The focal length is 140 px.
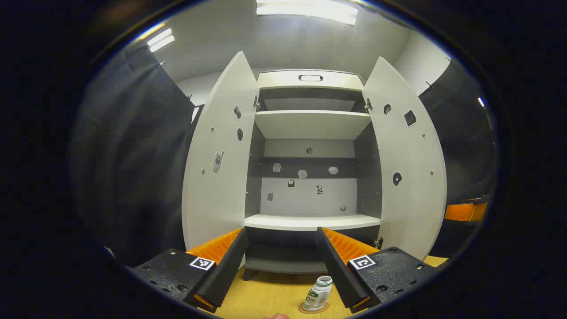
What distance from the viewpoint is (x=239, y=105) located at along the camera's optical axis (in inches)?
14.67

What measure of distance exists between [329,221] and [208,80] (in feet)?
6.803

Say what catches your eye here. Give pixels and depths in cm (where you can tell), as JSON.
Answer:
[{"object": "cabinet", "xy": [310, 146], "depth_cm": 73.4}, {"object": "wooden table", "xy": [270, 296]}, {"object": "bottle", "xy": [318, 294]}]

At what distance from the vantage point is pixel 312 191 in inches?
26.70

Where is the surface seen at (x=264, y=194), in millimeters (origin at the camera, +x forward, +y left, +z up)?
(698, 88, -184)

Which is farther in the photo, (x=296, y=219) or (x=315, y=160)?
(x=315, y=160)

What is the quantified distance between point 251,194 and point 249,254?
28.5 centimetres

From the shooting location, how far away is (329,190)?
67.0 centimetres

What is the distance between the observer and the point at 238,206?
0.378 m

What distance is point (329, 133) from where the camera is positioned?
2.174 ft

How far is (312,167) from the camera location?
705 millimetres

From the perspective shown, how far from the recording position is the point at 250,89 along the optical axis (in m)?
0.444

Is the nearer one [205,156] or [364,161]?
[205,156]

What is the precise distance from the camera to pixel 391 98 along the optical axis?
0.307 m

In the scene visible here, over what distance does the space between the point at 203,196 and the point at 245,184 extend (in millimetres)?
217

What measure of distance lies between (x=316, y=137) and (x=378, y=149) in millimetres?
349

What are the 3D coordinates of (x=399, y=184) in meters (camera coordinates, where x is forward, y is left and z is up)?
(0.297, -0.335, -0.072)

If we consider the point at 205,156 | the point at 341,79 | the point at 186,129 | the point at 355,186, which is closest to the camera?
the point at 205,156
